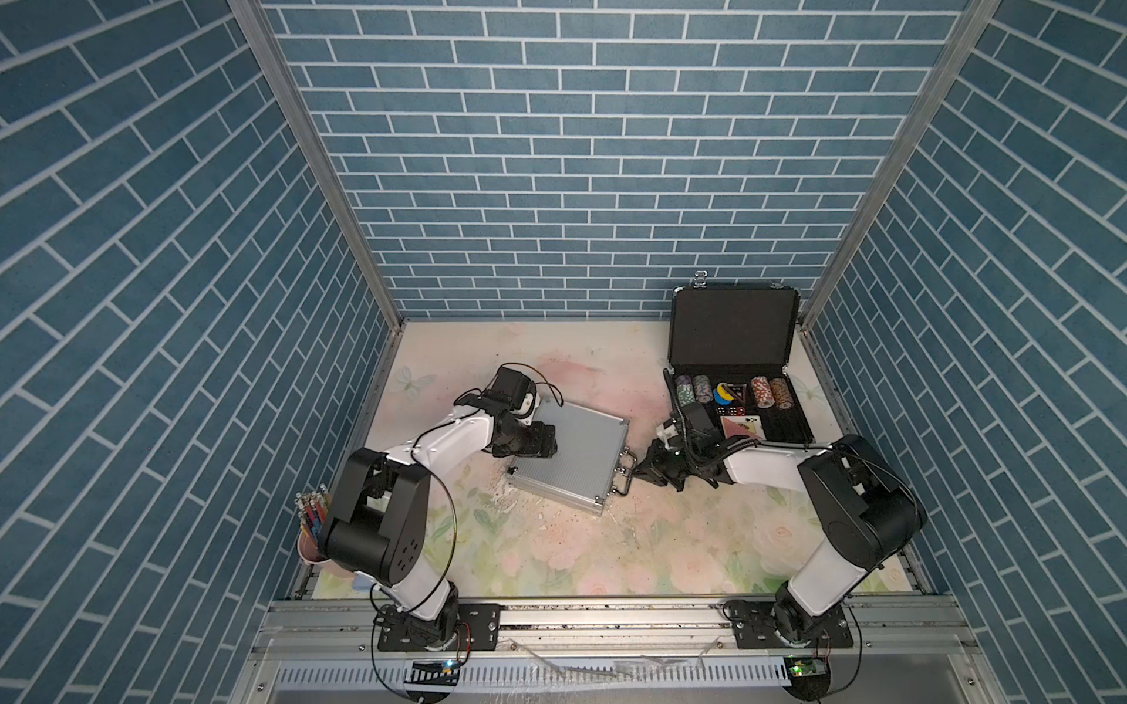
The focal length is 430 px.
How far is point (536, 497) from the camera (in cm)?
90.5
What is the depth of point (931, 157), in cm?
83.4
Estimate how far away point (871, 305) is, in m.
1.00
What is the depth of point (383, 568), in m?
0.45
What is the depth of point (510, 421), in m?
0.71
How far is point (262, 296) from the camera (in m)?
0.75
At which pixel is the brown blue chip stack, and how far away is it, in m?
(783, 398), 1.022 m
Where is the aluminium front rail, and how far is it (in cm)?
(289, 632), 76.1 cm
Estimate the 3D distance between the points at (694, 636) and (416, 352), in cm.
91.7
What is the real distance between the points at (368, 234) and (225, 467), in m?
0.61
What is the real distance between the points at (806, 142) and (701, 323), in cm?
42.8
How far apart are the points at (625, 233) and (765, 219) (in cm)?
33.4
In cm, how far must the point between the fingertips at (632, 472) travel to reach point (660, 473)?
10.2
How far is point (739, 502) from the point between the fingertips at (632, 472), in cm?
23.1
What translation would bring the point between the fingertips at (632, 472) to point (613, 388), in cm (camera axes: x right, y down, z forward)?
-3.0, -16.8, 16.1
